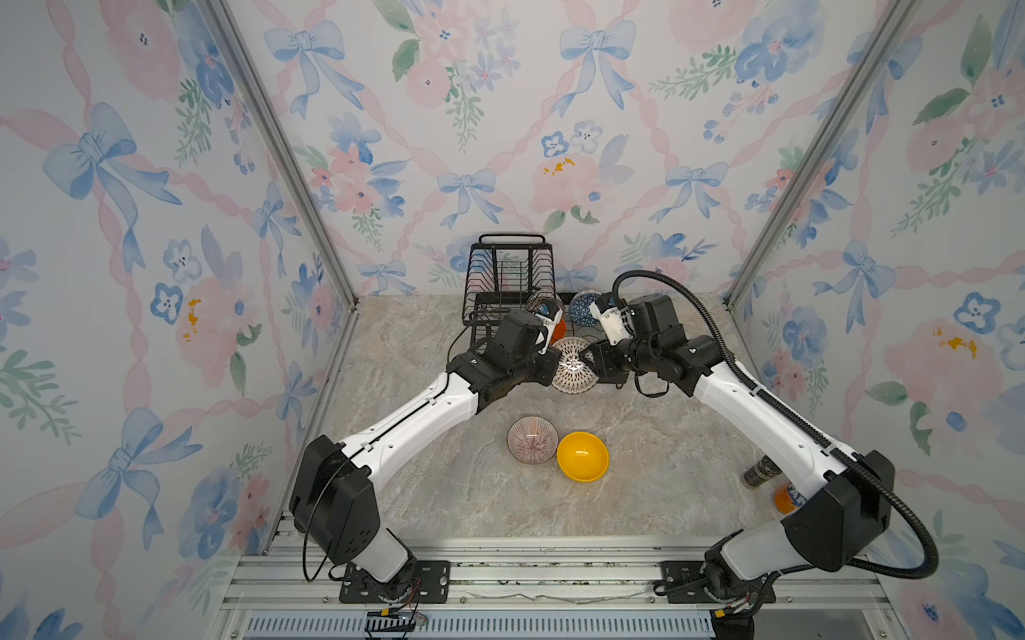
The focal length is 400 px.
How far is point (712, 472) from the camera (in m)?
0.894
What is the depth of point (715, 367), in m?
0.542
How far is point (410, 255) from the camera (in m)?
1.137
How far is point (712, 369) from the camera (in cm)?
54.0
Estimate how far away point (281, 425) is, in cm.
92.0
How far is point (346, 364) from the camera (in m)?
1.094
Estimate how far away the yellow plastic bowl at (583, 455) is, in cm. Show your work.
Endpoints: (557, 455), (609, 455)
Actual size ≈ 11.4 cm
Size in the image = 609 - 557 = 52 px
Distance = focal length · actual size / size in the image = 400 · 11.4 / 52 = 87.7 cm
